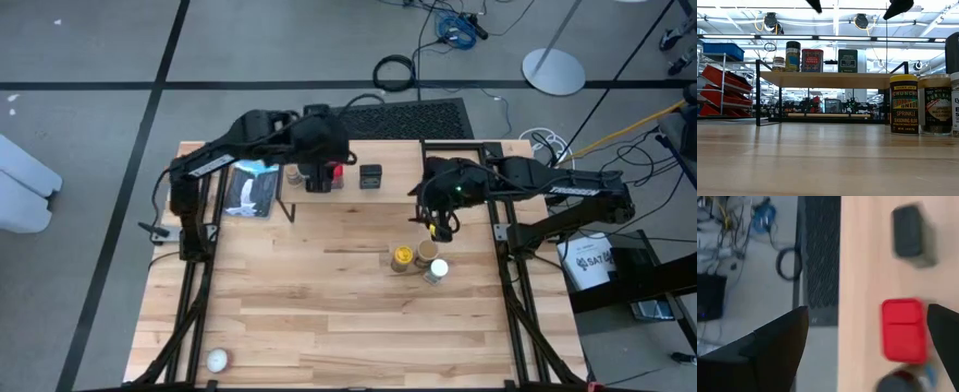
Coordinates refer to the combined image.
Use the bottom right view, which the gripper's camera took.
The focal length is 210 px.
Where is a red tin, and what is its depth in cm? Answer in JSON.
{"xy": [903, 329], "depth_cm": 21.3}
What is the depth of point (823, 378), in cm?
139.8
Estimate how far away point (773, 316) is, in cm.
171.7
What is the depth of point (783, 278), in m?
1.69
